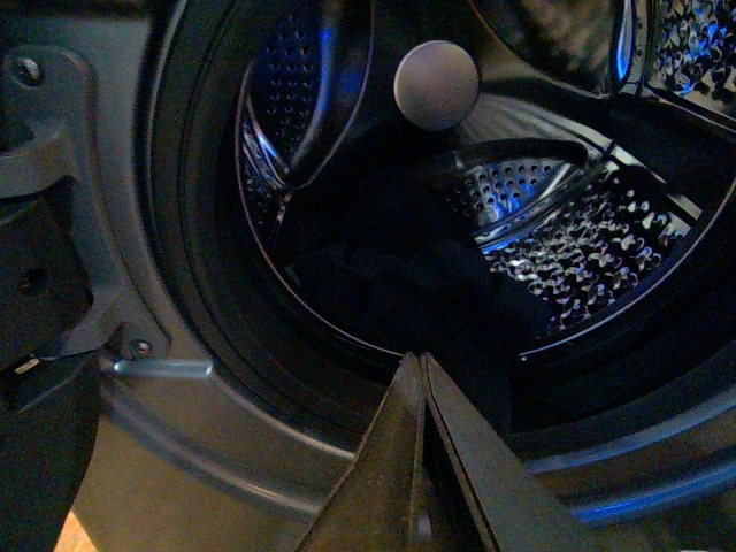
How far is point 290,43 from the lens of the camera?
1.838 ft

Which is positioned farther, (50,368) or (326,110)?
(326,110)

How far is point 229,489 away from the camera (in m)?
0.308

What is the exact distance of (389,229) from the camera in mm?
548

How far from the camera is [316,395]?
0.283m

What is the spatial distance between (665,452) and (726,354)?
0.084m

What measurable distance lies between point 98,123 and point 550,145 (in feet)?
2.004

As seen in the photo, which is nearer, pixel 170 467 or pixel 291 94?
pixel 170 467

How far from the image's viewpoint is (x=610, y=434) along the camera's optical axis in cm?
31.2

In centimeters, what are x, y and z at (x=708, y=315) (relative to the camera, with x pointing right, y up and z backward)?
(22.4, -2.2, -29.8)

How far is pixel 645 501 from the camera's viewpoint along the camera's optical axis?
0.332 metres

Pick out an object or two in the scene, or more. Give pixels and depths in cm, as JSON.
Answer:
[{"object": "door hinge", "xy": [53, 219], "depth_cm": 18.6}]

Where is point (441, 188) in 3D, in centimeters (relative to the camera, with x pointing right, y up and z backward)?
(10.9, 14.1, -68.2)

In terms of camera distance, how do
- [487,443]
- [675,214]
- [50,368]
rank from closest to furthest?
[487,443] → [50,368] → [675,214]

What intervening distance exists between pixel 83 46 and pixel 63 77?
14mm

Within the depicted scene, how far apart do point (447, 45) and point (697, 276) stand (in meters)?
0.397

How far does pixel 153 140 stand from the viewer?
18.8 cm

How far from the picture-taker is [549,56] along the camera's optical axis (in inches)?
22.74
